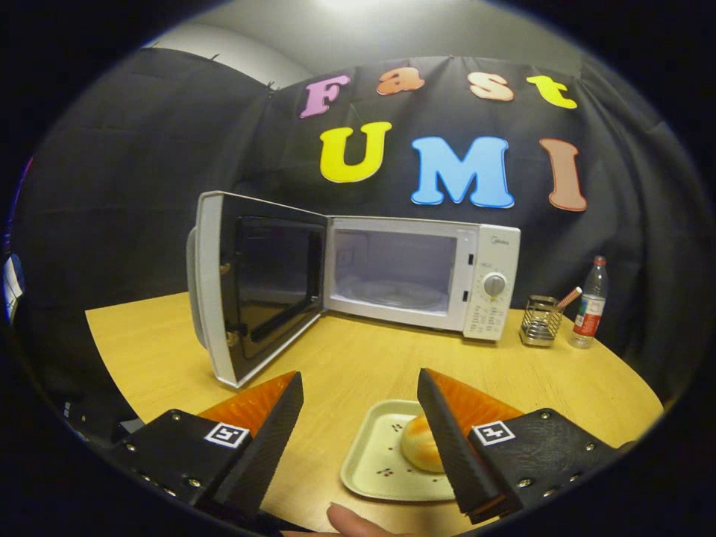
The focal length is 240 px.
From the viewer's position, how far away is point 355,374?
0.31 m

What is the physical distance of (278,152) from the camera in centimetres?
95.3

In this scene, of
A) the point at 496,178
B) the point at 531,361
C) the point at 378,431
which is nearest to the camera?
the point at 378,431

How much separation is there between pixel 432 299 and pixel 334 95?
109.6cm

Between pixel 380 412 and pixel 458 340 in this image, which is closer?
pixel 380 412

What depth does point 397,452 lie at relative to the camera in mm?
159

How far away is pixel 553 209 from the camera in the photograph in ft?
1.84

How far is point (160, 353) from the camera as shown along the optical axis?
0.28 m

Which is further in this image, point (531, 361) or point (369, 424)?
point (531, 361)

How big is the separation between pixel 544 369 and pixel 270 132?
1389 millimetres

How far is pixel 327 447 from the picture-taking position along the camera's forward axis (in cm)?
17.2

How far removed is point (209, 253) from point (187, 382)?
0.21 m

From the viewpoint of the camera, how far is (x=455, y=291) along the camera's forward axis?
1.399ft

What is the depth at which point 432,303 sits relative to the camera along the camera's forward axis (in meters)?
0.49

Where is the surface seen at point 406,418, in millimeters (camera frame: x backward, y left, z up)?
(-209, -51, -181)

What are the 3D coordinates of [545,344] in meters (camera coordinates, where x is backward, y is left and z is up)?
(-0.357, -0.374, -0.170)

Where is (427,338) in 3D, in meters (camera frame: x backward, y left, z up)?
(-0.421, -0.129, -0.149)

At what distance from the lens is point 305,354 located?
1.165ft

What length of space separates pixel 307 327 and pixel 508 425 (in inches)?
16.09

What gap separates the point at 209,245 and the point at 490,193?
74.5 centimetres

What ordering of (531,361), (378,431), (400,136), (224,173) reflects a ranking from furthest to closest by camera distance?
(224,173)
(400,136)
(531,361)
(378,431)

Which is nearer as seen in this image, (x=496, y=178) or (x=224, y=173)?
(x=496, y=178)

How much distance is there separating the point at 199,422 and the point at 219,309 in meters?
0.17
